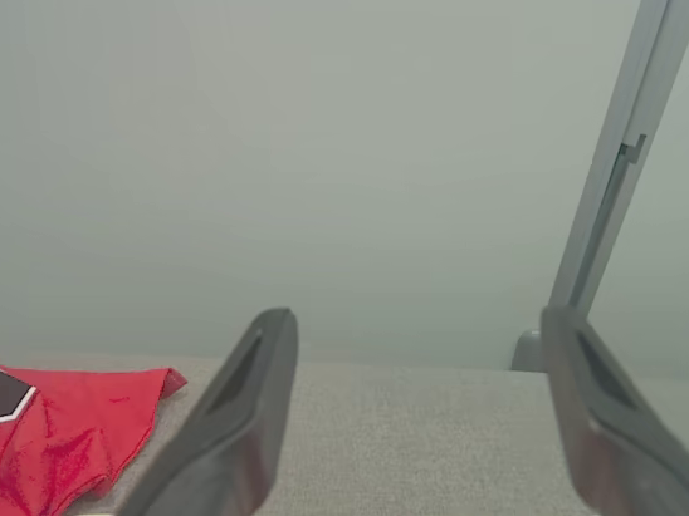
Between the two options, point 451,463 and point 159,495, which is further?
point 451,463

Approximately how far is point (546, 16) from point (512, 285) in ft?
1.040

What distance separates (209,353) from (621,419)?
738 millimetres

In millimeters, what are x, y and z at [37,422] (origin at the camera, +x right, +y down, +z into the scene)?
(-160, 87, 352)

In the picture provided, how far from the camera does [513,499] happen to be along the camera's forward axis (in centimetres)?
34.9

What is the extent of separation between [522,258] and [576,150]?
0.144 m

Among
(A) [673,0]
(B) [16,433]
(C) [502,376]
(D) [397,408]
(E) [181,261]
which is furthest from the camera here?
(E) [181,261]

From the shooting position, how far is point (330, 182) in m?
0.678

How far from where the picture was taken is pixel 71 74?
618 mm

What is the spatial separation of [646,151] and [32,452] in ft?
2.120

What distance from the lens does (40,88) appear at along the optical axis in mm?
624

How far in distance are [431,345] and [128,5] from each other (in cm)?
50.3

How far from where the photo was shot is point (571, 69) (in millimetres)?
621

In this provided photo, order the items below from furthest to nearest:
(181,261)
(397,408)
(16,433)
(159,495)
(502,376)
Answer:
(181,261), (502,376), (397,408), (16,433), (159,495)

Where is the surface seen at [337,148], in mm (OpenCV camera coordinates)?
(-6, -114, 660)

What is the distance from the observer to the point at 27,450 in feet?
1.071

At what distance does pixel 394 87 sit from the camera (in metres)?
0.629

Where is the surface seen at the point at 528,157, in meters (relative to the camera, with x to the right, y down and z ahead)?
(0.203, -0.110, 0.667)

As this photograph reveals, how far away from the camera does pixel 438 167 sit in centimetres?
67.1

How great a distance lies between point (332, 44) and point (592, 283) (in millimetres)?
435

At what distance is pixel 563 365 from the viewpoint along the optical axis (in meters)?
0.087

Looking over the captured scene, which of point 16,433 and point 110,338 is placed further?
point 110,338

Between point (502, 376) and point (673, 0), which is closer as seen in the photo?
point (502, 376)
